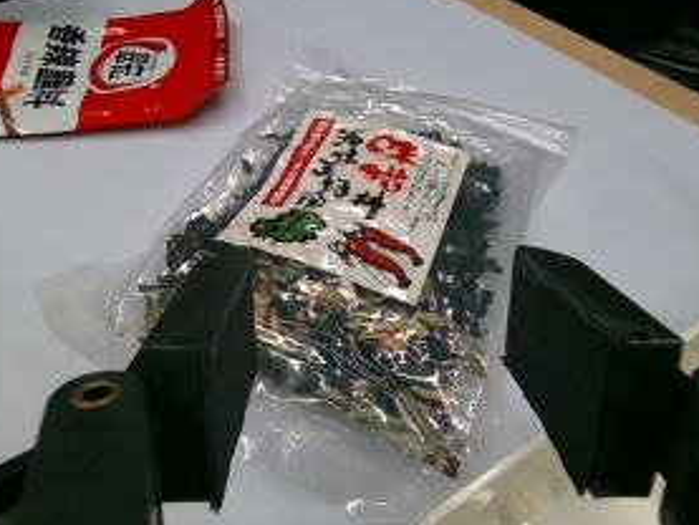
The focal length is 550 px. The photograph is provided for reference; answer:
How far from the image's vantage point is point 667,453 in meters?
0.071

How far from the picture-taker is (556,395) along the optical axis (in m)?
0.083

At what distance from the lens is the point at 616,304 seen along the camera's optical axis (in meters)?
0.079

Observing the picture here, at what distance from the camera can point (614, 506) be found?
0.207 m

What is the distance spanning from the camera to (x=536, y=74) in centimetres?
41.0

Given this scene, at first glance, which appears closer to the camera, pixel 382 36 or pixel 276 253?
pixel 276 253

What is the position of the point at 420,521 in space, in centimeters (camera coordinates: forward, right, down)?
(20.0, 2.5, 9.3)

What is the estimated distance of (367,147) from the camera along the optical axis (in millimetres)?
310

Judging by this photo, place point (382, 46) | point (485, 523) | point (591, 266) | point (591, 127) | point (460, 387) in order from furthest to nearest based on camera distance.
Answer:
point (382, 46)
point (591, 127)
point (591, 266)
point (460, 387)
point (485, 523)

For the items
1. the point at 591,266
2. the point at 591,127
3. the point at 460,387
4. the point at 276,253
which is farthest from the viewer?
the point at 591,127

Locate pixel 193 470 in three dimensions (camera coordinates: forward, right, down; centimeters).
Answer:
(7.3, -2.1, 2.8)

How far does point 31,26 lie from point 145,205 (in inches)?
8.78

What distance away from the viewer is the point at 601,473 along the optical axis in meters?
0.075

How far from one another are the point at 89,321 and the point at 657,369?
0.223m

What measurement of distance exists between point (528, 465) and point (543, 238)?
6.15 inches

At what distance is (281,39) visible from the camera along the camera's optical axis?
43.5cm

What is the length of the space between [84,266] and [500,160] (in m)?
0.231

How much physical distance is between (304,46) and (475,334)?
0.924ft

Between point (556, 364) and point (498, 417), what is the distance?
15.5 centimetres

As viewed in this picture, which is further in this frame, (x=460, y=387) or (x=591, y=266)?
(x=591, y=266)

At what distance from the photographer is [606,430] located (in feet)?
0.240

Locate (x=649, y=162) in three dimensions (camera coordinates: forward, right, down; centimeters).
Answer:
(34.7, 18.8, -6.3)
